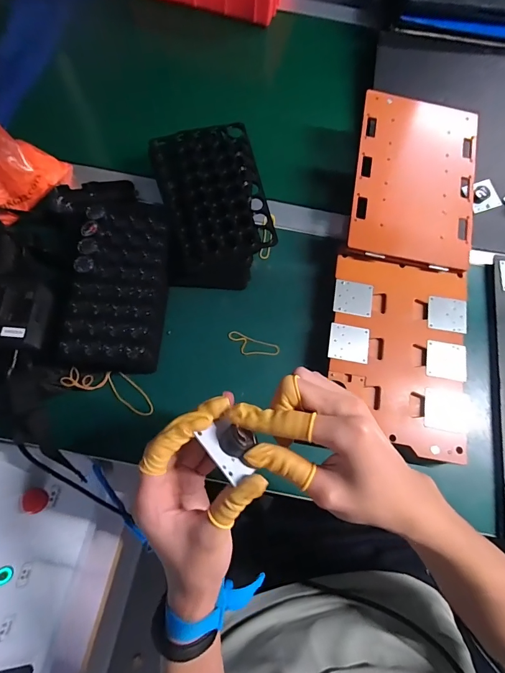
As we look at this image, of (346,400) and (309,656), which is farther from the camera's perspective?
(309,656)

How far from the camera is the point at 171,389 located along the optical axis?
464 millimetres

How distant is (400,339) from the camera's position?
43.9cm

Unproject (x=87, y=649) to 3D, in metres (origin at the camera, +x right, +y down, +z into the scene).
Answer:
(-0.249, 0.472, 0.539)

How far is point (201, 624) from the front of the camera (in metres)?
0.273

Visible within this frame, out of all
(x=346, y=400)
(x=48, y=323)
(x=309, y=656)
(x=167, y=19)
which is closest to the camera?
(x=346, y=400)

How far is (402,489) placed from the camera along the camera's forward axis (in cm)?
24.4

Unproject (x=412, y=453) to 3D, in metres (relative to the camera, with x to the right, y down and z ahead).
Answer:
(0.181, 0.131, 0.403)

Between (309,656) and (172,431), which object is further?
(309,656)

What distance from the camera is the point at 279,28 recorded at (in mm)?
681

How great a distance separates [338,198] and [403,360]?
0.835 feet

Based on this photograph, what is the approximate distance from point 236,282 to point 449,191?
0.308 m

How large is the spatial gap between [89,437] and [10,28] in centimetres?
70.1

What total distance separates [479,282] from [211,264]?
0.377m

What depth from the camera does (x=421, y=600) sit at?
0.422m

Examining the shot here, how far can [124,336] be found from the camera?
0.405 m

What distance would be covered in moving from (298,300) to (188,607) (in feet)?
1.115

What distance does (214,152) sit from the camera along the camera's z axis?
47.3cm

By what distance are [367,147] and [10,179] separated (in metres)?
0.457

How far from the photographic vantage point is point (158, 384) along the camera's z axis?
46.0 cm

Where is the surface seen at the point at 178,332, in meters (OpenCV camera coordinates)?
(-0.098, -0.005, 0.471)

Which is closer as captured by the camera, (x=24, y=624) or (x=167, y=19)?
(x=24, y=624)

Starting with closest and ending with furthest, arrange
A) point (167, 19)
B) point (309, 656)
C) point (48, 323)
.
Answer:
1. point (309, 656)
2. point (48, 323)
3. point (167, 19)
